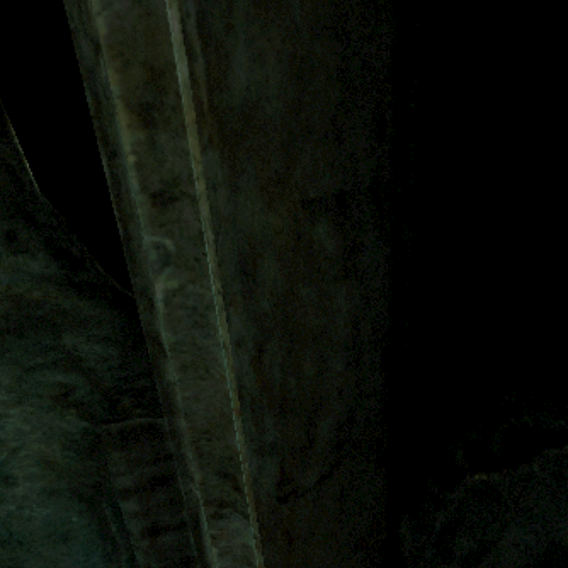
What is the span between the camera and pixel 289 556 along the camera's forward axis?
4.30 ft

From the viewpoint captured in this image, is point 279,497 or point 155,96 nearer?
point 155,96

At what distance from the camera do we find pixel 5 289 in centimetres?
103

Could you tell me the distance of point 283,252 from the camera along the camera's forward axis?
873 millimetres

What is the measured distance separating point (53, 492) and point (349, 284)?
114 centimetres

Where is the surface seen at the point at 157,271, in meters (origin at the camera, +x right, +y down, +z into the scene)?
(-0.23, -0.02, 0.97)

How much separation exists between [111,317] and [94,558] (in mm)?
1074

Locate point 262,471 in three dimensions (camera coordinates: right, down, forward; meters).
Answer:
(-0.05, 0.36, 1.14)

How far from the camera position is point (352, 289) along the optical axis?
95 centimetres

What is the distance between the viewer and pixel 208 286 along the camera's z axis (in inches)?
38.6

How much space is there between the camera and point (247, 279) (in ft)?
2.89

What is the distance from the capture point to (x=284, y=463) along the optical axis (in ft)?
3.74

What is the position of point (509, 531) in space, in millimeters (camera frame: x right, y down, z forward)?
(514, 572, 1476)

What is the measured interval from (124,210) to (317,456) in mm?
620

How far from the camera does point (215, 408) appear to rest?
117cm

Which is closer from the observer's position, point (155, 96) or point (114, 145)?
point (155, 96)

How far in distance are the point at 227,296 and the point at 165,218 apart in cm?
18

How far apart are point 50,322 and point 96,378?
22cm

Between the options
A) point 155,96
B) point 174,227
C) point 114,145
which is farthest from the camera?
point 174,227

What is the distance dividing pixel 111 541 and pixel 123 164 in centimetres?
135

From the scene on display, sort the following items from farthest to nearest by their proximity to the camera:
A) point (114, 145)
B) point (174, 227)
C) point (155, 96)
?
point (174, 227) → point (114, 145) → point (155, 96)

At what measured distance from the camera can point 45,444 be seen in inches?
55.9
